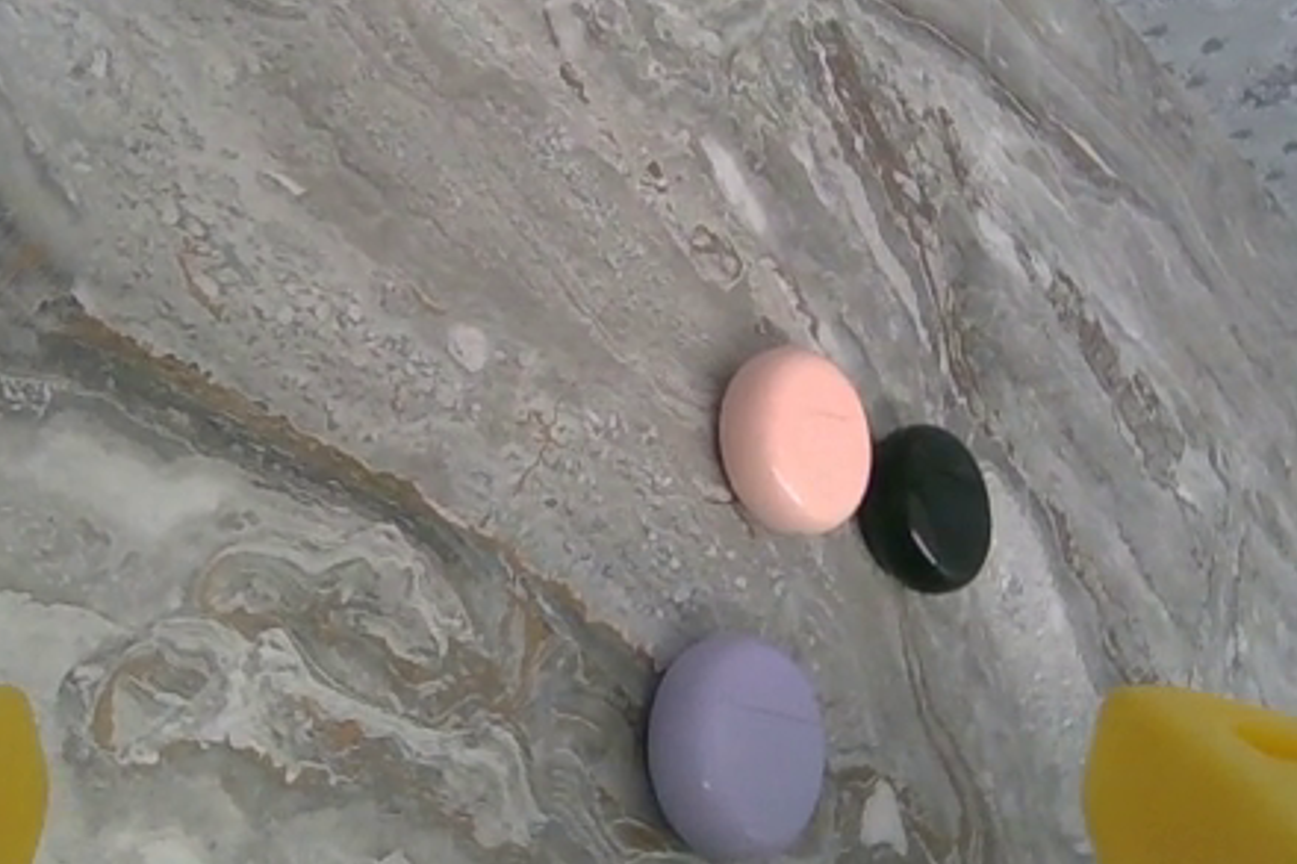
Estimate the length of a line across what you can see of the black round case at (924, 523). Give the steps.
Actual span: about 4.7 cm
Opposite edges: (907, 585), (951, 435)
Apparent span = sqrt((951 - 907)^2 + (585 - 435)^2) = 156 px
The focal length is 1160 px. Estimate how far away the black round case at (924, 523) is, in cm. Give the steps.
Depth = focal length * actual span / apparent span = 1160 * 4.7 / 156 = 34.9 cm
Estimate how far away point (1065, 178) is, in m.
0.49
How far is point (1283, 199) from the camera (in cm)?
74.1
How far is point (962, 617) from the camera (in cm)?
36.2
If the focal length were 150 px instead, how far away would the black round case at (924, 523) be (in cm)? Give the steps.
Depth = focal length * actual span / apparent span = 150 * 4.7 / 156 = 4.5 cm
